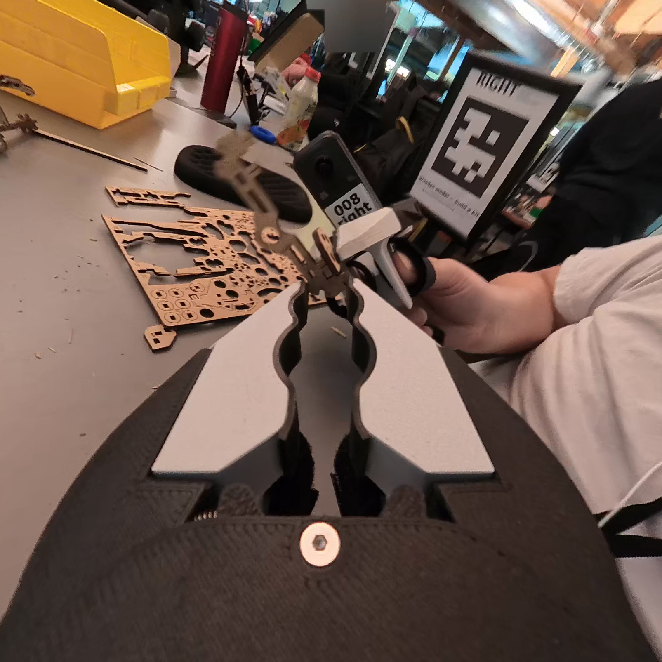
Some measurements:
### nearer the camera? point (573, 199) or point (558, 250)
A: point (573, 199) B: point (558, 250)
A: point (573, 199)

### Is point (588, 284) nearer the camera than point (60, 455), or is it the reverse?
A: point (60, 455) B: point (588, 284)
A: point (60, 455)

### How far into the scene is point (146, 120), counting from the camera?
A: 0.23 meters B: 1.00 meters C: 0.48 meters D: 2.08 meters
C: 0.48 meters

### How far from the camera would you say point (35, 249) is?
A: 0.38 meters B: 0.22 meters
B: 0.22 meters

